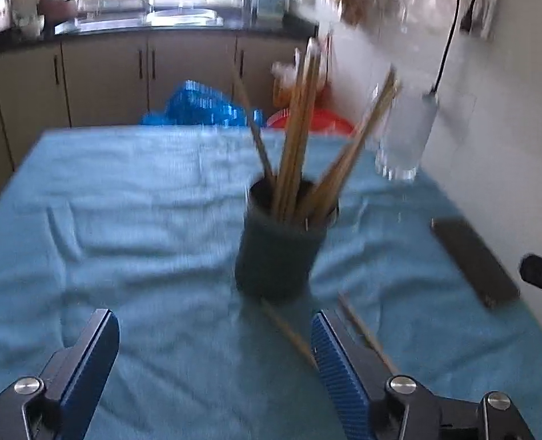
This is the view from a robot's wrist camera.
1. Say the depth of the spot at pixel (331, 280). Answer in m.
0.375 m, roughly.
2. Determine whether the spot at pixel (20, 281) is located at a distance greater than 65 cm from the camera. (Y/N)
N
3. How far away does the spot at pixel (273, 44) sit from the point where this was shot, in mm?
1367 mm, roughly.
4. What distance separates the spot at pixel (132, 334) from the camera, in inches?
Roughly 10.9 in from the viewpoint.
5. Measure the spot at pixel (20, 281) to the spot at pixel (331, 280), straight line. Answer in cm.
Somewhere around 33.0 cm.
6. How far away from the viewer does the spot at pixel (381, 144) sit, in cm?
59.4 cm from the camera.
